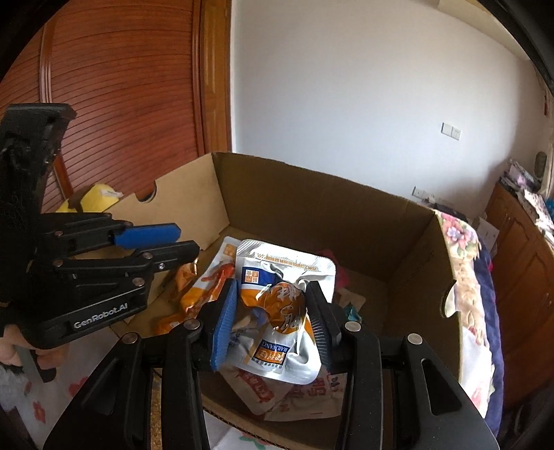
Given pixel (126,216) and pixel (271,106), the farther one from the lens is pixel (271,106).
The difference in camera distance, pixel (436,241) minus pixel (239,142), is -1863mm.
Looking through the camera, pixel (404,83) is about 1037mm away.
